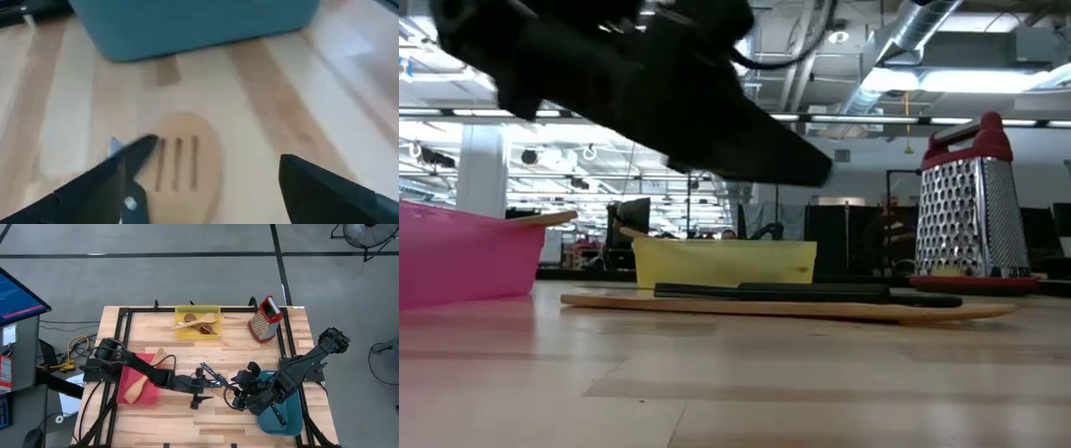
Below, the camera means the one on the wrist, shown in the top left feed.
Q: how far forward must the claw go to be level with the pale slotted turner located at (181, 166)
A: About 4 in along the axis.
